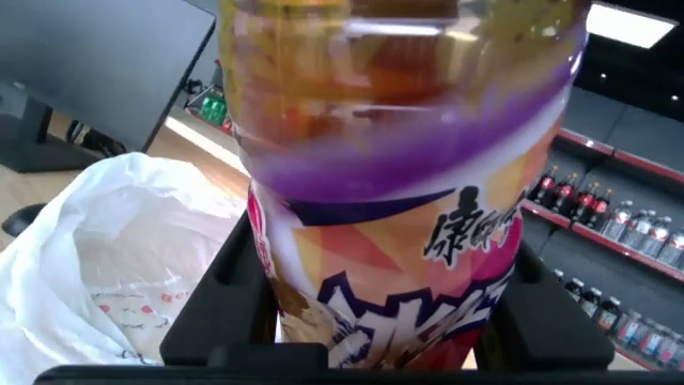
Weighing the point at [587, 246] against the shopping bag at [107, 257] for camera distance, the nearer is the shopping bag at [107, 257].
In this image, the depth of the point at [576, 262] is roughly 172.2 cm.
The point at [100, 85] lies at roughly 63.7 cm from the camera.
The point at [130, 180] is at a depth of 42.8 cm.
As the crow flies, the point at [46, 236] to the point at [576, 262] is 202.0 cm.
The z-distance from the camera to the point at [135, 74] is 63.6 cm.
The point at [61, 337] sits 30.6 cm from the camera.
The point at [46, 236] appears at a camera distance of 33.5 cm.
